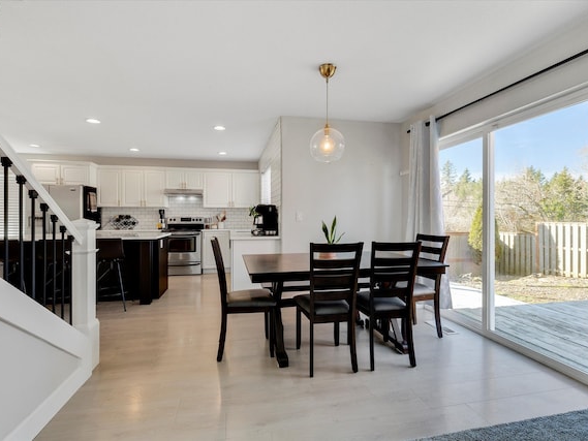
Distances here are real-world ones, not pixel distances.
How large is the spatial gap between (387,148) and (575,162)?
7.12 feet

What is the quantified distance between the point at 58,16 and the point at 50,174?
16.0 ft

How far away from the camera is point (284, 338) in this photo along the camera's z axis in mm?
2878

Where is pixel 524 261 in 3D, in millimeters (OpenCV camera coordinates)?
(2000, 359, 2694)

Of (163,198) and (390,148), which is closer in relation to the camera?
(390,148)

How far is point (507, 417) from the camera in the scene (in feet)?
5.80

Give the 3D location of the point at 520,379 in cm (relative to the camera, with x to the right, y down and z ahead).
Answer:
(160, 113, 219)

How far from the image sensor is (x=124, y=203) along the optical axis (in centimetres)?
612

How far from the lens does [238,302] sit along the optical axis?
2.40 meters

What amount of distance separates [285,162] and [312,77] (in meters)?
1.24

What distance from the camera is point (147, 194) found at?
6.23m

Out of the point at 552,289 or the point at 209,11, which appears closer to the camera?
the point at 209,11

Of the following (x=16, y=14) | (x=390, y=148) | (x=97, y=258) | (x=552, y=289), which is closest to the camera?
(x=16, y=14)

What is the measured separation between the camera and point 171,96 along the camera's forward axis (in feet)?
10.5

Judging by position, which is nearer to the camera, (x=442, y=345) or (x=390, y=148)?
(x=442, y=345)

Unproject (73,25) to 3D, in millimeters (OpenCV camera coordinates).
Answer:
(-1504, -1333, 1990)

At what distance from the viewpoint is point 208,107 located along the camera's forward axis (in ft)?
11.6

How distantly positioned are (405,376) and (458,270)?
1725mm

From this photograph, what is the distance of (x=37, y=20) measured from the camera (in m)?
1.93

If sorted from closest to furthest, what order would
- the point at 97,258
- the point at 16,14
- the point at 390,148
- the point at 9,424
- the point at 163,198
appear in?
the point at 9,424 → the point at 16,14 → the point at 97,258 → the point at 390,148 → the point at 163,198

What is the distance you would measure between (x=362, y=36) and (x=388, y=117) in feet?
6.39

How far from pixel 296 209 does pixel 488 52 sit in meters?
2.43

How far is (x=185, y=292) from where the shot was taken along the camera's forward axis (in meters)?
4.51
